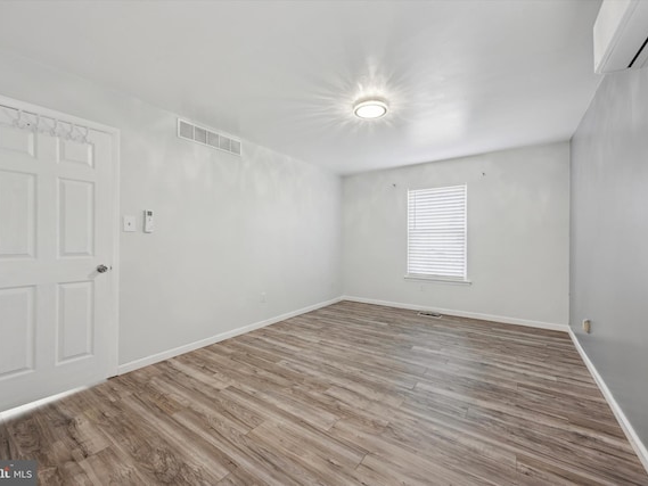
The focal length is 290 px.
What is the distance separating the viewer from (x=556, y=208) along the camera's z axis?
4018mm

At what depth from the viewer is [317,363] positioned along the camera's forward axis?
2.93 m

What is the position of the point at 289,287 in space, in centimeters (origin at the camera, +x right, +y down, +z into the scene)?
(-56, 73, 470)

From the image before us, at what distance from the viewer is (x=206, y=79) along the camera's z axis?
245 cm

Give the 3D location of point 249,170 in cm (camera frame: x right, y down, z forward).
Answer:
(-102, -101, 397)

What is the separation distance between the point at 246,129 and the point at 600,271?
3806 millimetres

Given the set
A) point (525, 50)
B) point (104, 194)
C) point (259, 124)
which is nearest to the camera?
point (525, 50)

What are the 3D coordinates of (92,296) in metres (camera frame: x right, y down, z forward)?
(-2.01, 0.46, 2.49)

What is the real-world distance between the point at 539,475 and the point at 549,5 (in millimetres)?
2602

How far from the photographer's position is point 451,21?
1782 millimetres

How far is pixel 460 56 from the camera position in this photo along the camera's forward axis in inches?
83.8

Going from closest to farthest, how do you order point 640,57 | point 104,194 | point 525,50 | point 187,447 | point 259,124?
1. point 640,57
2. point 187,447
3. point 525,50
4. point 104,194
5. point 259,124

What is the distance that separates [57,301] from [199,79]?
2.16 metres

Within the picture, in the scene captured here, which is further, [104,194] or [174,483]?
[104,194]

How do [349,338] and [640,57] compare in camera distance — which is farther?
[349,338]

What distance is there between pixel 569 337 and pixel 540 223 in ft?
5.07

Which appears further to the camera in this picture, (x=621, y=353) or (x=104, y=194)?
(x=104, y=194)

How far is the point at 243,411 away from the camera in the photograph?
210cm

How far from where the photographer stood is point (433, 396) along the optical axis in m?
2.32

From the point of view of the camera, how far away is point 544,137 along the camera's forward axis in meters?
3.79

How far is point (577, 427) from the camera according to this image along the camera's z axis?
1913 millimetres

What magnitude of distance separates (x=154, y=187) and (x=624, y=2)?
346 centimetres

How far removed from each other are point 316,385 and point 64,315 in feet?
7.05
